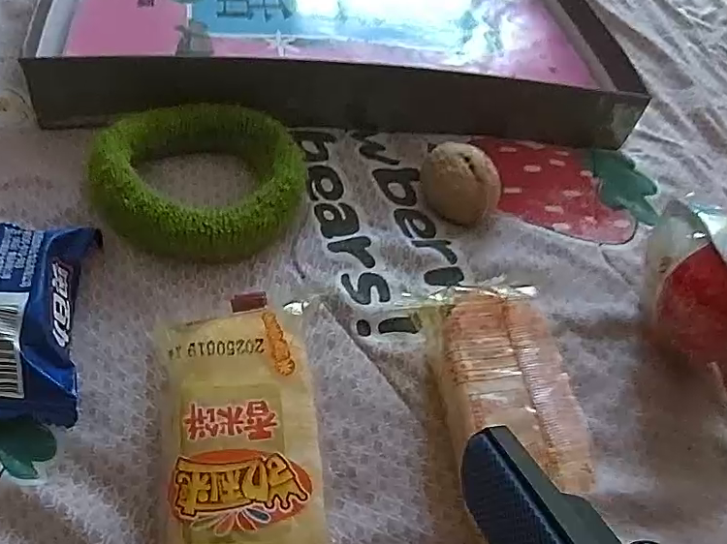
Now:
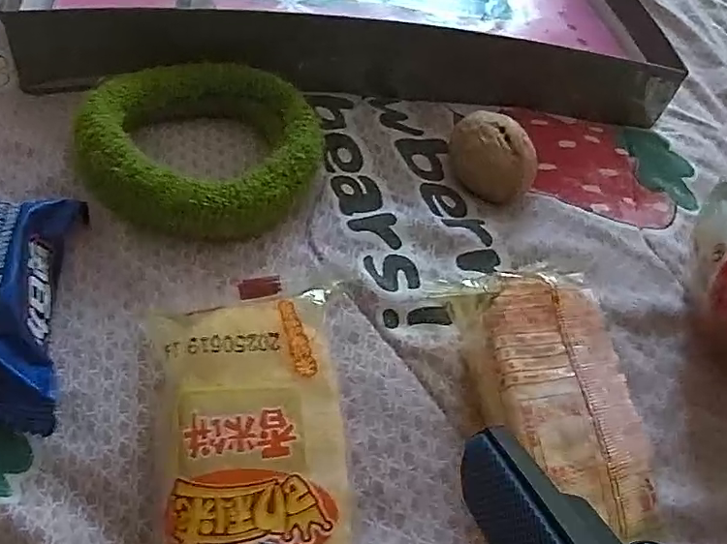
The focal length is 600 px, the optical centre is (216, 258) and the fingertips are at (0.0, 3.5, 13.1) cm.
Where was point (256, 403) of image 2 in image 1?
[243, 395]
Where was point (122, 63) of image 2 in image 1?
[129, 104]
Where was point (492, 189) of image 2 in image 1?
[459, 212]
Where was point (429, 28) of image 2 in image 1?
[405, 69]
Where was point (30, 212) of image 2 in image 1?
[52, 239]
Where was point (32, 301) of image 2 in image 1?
[56, 314]
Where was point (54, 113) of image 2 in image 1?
[68, 148]
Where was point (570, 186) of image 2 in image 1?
[533, 207]
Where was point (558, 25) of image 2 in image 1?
[531, 56]
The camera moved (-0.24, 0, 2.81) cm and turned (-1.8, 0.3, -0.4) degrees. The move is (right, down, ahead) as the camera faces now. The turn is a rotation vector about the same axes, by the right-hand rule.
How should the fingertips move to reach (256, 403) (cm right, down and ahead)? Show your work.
In image 1: (243, 395)
Lens distortion: small
Corrected for the turn = (243, 395) rotated by (1.8, -0.3, 0.4) degrees = (239, 375)
Disparity in y = 375 - 403 = -28 px
Pixels from centre = 375 - 258 = 117 px
Depth = (focal length * move down - pixels from centre * move ahead) / disparity = (600 * 0 - 117 * 2.81) / (-28) = (0 - 328.77) / (-28) = -328.77 / (-28) = 11.7 cm
Right of the camera = (x - centre x) * depth / focal length = (256 - 216) * 11.7 / 600 = 0.8 cm
Down from the camera = (y - centre y) * depth / focal length = (403 - 258) * 11.7 / 600 = 2.8 cm
From the fingertips = (right, down, depth) - fingertips = (0.8, 2.8, 11.7) - (0.0, 3.5, 13.1) = (0.8, -0.7, -1.4) cm
Would closing now pinch that exact spot? yes
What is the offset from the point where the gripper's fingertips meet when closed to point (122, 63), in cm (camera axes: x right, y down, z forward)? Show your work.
In image 1: (129, 104)
Lens distortion: too large to triangulate
Estimated depth: about 21.2 cm
Right of the camera: about -3.5 cm
Down from the camera: about -7.3 cm
From the fingertips = (right, down, depth) - fingertips = (-3.5, -7.3, 21.2) - (0.0, 3.5, 13.1) = (-3.5, -10.8, 8.1) cm
Would closing now pinch that exact spot? no
